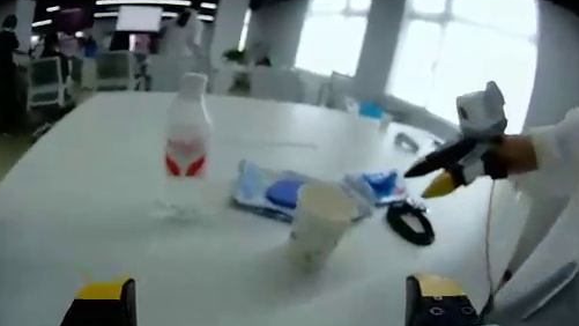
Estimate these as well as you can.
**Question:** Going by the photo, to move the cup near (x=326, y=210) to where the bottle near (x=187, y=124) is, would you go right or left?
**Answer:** left

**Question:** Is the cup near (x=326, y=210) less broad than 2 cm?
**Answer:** no

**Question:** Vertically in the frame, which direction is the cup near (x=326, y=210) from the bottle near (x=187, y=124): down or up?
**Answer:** down

